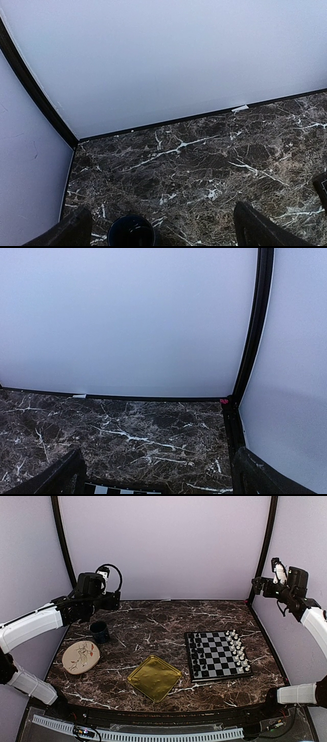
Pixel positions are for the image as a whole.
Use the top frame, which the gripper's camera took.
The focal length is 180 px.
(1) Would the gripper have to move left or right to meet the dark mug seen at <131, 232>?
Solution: left
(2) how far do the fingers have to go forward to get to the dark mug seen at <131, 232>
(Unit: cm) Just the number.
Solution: 14.2
